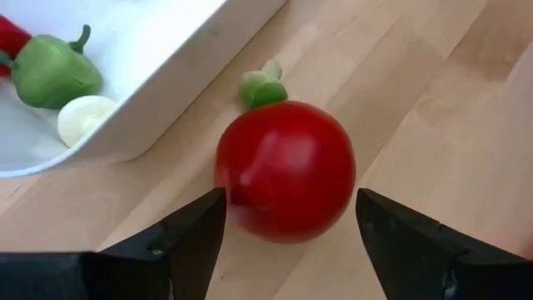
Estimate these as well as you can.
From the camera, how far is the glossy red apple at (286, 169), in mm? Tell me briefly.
From the viewpoint of this photo, the glossy red apple at (286, 169) is 104 millimetres away.

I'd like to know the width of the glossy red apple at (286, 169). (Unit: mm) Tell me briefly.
Measured across, the glossy red apple at (286, 169) comes to 61 millimetres.

